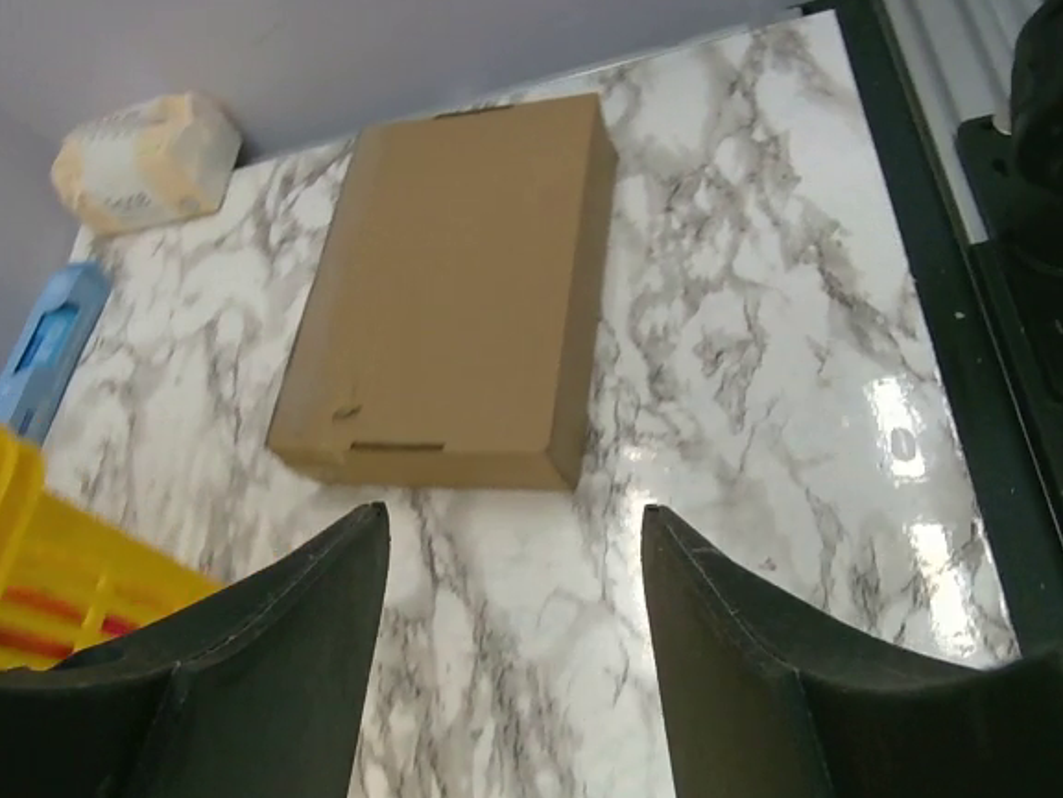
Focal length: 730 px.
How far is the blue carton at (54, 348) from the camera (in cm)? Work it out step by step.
Actual size ≈ 4.9 cm
Opposite edges: (22, 332), (77, 359)
Apparent size = √((77 − 22)² + (359 − 332)²) = 61 px
Distance = focal length × actual size ÷ apparent size = 730 × 4.9 ÷ 61 = 58.6 cm
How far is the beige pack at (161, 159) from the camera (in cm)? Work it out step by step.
Actual size ≈ 16.1 cm
Opposite edges: (55, 185), (238, 142)
Apparent size = √((238 − 55)² + (185 − 142)²) = 188 px
Distance = focal length × actual size ÷ apparent size = 730 × 16.1 ÷ 188 = 62.5 cm
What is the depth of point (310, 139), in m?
0.705
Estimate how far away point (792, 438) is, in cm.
41.2
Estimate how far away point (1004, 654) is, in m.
0.340
